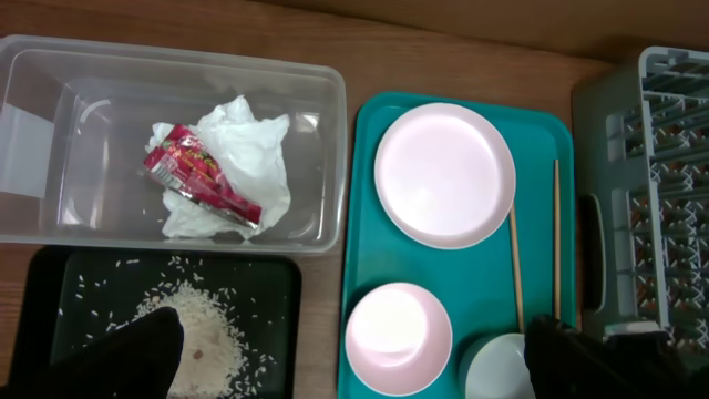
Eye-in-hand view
the spot at (100, 257) distance from viewpoint ... 39.8 centimetres
shallower of the napkin and the spot at (402, 50) ... the napkin
camera range to the spot at (654, 68) ... 45.0 centimetres
